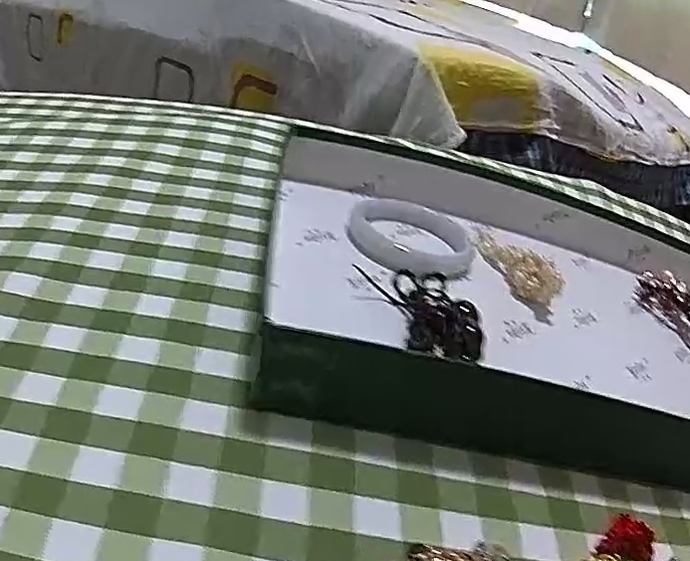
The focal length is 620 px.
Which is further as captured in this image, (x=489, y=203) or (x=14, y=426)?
(x=489, y=203)

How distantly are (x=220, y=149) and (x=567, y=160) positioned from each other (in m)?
0.645

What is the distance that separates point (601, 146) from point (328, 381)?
89.3 centimetres

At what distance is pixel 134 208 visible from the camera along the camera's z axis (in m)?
0.310

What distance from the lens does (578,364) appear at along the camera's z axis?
28.3cm

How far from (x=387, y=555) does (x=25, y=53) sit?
4.641ft

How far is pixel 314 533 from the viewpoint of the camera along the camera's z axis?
0.167 m

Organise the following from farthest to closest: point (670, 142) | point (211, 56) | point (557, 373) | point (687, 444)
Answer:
point (670, 142) → point (211, 56) → point (557, 373) → point (687, 444)

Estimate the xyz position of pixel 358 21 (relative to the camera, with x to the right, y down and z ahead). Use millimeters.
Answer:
(26, -297, 661)

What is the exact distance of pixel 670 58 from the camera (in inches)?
61.29

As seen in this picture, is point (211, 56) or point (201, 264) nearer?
point (201, 264)

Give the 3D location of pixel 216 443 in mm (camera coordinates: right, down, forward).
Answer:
(-40, 51, 187)

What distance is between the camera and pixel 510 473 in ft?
0.687

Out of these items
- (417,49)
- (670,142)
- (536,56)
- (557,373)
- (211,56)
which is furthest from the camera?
(670,142)

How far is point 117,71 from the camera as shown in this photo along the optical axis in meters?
0.956

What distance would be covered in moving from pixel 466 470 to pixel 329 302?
0.097 metres

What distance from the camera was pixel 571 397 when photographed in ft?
0.654

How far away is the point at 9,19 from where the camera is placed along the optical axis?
49.46 inches

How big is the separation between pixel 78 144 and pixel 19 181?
0.066 metres

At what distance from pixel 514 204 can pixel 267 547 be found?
0.965ft

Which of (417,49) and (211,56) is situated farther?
(211,56)

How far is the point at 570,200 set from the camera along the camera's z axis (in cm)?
39.2

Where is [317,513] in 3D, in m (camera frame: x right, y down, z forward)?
(-0.007, 0.068, 0.173)
